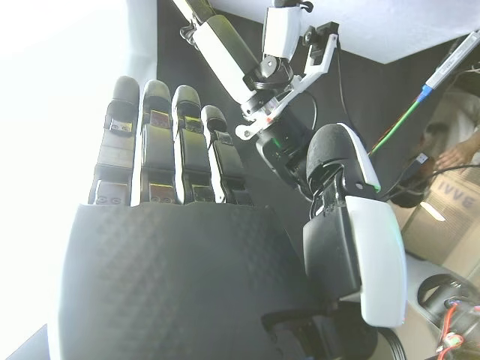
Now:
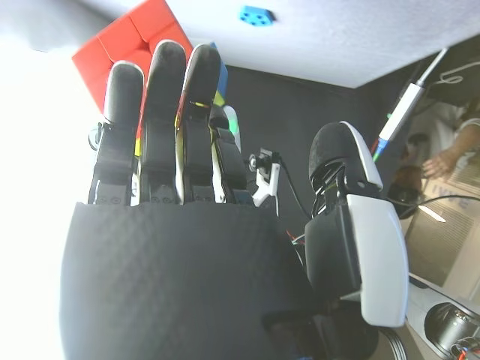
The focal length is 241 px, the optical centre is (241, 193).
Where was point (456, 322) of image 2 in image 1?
[448, 290]
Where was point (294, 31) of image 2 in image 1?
out of view
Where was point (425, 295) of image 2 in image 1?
[423, 266]
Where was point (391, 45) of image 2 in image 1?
[436, 16]
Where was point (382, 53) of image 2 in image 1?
[424, 25]
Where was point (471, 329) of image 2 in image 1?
[461, 297]
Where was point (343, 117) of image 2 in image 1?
[367, 94]
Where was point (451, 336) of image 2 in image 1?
[441, 301]
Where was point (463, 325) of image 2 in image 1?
[454, 294]
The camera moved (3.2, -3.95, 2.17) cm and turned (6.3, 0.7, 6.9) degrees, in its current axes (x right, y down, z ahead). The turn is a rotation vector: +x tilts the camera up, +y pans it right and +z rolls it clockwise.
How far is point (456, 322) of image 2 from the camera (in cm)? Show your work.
In image 1: (448, 290)
Lens distortion: too large to triangulate
Estimated depth: about 35.9 cm
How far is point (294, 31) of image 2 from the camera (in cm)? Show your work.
In image 1: out of view, so can't triangulate
Estimated depth: about 39.3 cm
